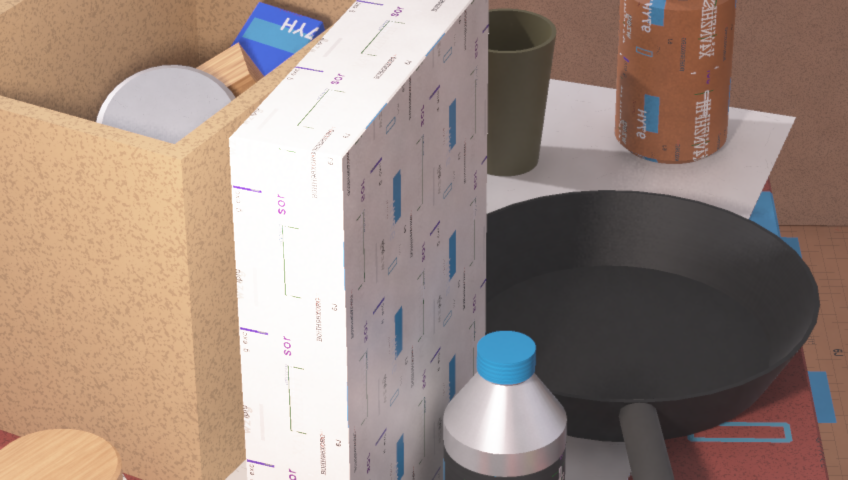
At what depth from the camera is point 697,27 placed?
1.628 metres

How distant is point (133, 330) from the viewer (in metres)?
1.324

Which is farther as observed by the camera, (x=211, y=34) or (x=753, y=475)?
(x=211, y=34)

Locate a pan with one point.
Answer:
(646, 311)

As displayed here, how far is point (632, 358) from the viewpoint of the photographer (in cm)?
147.4

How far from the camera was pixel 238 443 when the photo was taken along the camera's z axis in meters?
1.381

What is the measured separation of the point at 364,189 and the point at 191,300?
0.220m

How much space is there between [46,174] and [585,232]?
1.332 ft

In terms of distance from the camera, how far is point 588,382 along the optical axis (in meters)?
1.452

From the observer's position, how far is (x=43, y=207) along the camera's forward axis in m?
1.314

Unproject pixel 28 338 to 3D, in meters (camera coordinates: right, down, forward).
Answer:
(-0.224, 0.056, 1.370)

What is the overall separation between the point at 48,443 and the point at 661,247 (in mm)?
480

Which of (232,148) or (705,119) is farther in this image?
(705,119)

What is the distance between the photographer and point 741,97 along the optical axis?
9.990 feet

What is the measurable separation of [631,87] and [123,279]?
488 millimetres

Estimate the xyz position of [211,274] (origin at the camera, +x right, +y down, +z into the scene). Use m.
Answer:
(-0.115, 0.019, 1.304)

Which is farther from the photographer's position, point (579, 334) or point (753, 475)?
point (579, 334)

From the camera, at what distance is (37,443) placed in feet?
4.082
